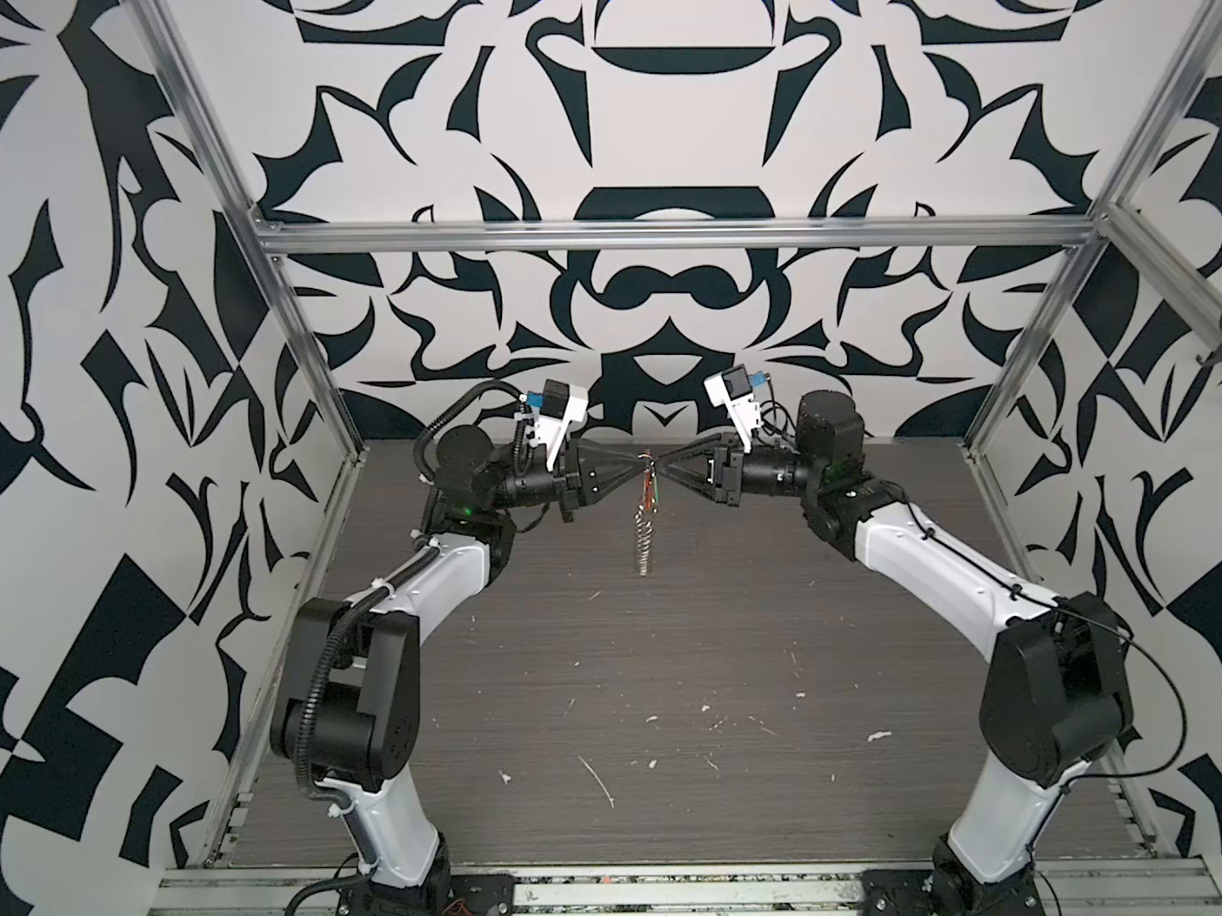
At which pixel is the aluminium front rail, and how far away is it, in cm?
(195, 912), 76.6 cm
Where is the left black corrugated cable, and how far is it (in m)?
(357, 879), 0.638 m
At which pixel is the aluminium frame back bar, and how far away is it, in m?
(261, 227), 0.938 m
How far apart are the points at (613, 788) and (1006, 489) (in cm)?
88.9
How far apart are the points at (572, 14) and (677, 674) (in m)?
0.84
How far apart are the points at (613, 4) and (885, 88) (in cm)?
35.3
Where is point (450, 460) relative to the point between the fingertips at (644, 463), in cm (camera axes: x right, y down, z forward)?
-19.6, 0.4, -9.2
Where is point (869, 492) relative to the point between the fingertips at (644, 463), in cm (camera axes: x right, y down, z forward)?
22.9, 3.6, -8.7
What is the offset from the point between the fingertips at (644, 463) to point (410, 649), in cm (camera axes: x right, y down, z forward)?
-18.3, 16.1, -24.9
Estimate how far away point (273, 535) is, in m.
1.03
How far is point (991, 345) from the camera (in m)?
1.13
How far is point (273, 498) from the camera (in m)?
1.01
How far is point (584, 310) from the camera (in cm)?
107.2
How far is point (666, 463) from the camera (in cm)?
75.3
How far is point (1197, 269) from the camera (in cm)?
79.9
